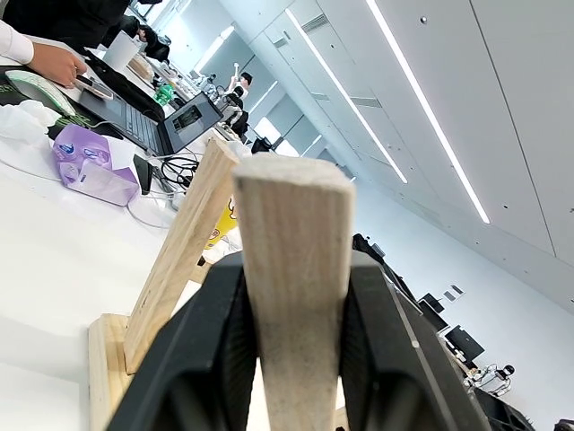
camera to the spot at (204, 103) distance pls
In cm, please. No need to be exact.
Maybe 97 cm.

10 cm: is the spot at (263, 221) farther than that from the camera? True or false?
False.

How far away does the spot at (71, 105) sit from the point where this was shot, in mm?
I'd estimate 654 mm.

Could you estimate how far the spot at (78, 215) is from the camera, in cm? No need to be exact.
Maybe 40 cm.

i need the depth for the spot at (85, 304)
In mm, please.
Around 304 mm.

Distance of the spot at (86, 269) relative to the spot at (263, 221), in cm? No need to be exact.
Just about 38 cm.

